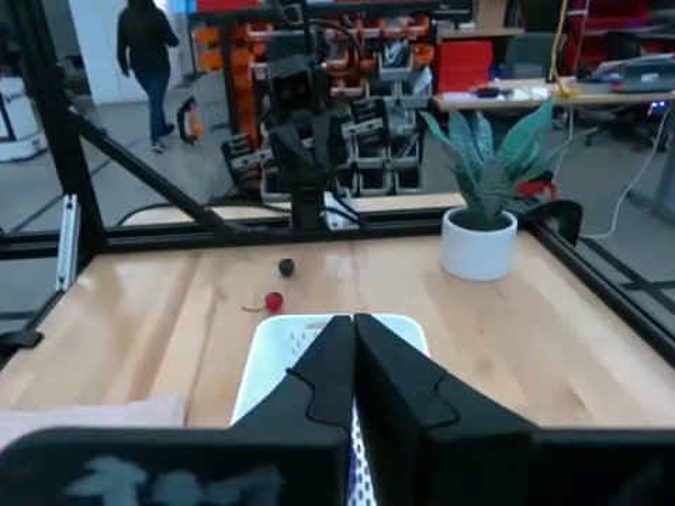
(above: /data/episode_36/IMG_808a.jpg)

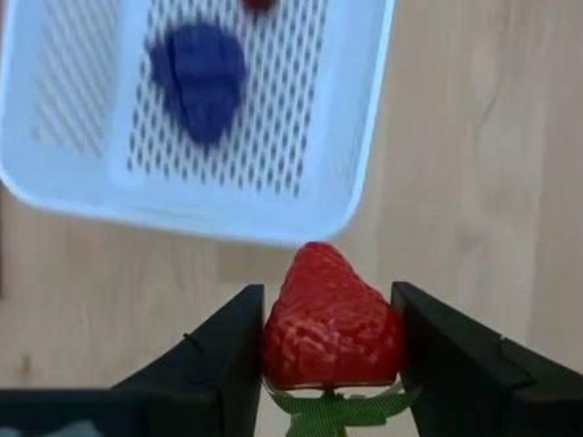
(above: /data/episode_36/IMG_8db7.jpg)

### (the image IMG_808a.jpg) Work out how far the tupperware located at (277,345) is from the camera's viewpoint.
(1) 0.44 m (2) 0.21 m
(1)

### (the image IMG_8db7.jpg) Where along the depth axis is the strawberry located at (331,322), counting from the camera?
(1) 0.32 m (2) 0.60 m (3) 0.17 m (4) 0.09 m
(4)

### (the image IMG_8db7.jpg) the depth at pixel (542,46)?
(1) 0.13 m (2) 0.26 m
(2)

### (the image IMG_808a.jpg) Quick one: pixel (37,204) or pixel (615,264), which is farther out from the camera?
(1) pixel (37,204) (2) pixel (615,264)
(1)

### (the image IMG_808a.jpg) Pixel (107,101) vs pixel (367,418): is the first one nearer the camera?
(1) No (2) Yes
(1)

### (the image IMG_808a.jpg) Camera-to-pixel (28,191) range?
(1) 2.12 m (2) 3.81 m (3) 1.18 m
(2)

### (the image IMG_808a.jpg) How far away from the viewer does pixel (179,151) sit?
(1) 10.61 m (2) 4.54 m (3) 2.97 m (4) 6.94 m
(2)

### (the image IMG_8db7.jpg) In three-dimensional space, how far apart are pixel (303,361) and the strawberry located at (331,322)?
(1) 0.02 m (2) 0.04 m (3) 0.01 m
(3)

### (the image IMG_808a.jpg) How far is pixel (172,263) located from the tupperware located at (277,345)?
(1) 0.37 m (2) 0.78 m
(1)

